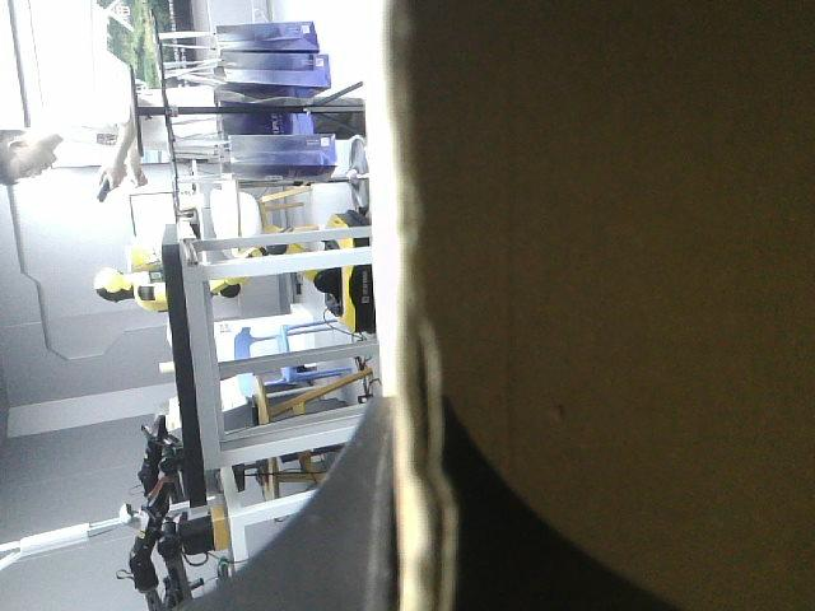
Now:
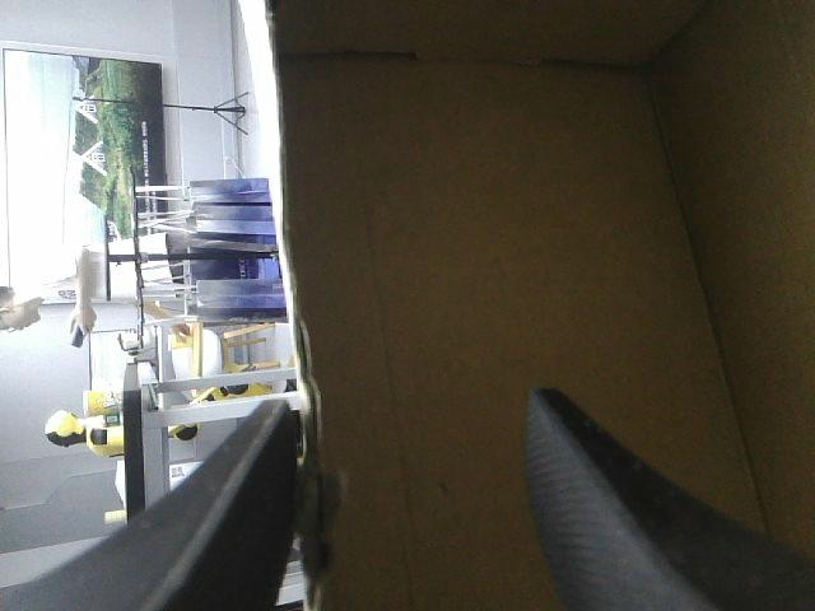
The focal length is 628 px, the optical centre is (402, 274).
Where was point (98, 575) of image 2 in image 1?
on the gripper
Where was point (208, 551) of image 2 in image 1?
on the gripper
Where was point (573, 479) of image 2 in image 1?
on the gripper
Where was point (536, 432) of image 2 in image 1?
on the gripper
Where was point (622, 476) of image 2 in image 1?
on the gripper
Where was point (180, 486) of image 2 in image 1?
on the gripper
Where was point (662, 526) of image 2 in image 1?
on the gripper
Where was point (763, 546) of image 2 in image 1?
on the gripper
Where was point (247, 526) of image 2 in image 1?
on the gripper
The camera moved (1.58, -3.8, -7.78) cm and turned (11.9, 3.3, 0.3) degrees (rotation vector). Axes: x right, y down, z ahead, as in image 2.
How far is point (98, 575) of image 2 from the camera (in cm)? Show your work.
Same point in image 1: it moves with the camera, so can't triangulate
Depth ≈ 6.6 cm
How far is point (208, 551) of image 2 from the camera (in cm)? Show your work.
Same point in image 1: it moves with the camera, so can't triangulate
Depth ≈ 7.2 cm
